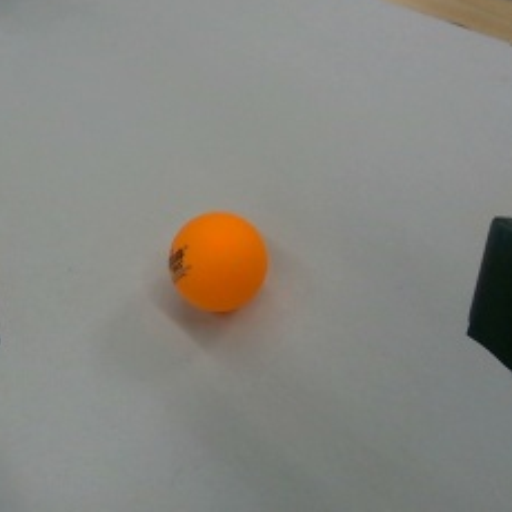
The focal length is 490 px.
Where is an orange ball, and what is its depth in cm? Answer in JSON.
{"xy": [219, 250], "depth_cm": 18.2}
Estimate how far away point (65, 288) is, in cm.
21.8
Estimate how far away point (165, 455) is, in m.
0.172
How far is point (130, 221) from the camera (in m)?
0.239
